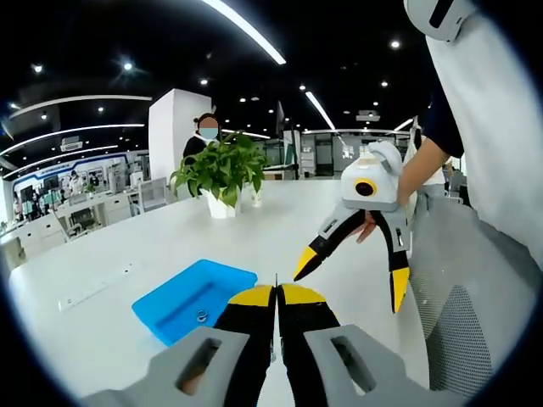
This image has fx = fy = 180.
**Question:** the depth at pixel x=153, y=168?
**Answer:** 3047 mm.

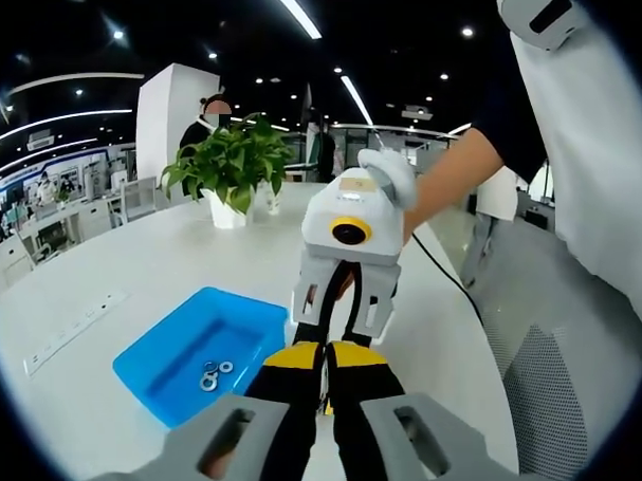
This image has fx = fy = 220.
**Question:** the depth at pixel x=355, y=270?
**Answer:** 188 mm.

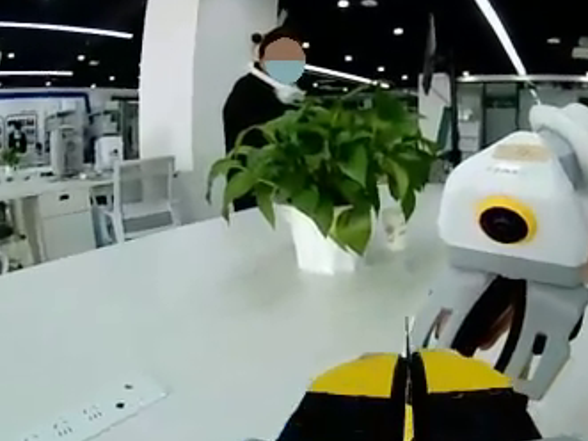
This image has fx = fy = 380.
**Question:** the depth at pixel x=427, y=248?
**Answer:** 774 mm.

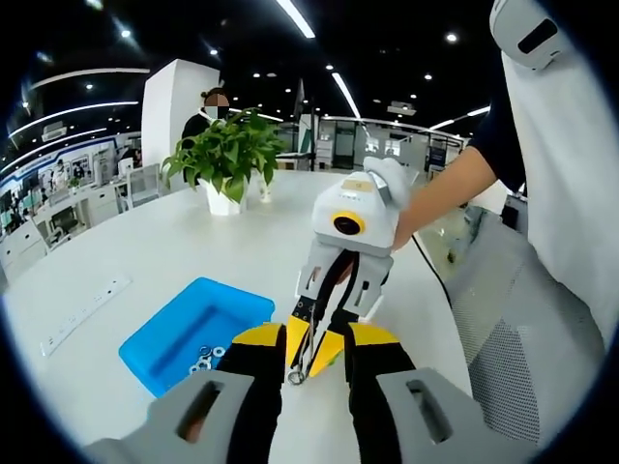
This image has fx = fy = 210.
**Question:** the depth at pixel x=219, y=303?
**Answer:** 252 mm.

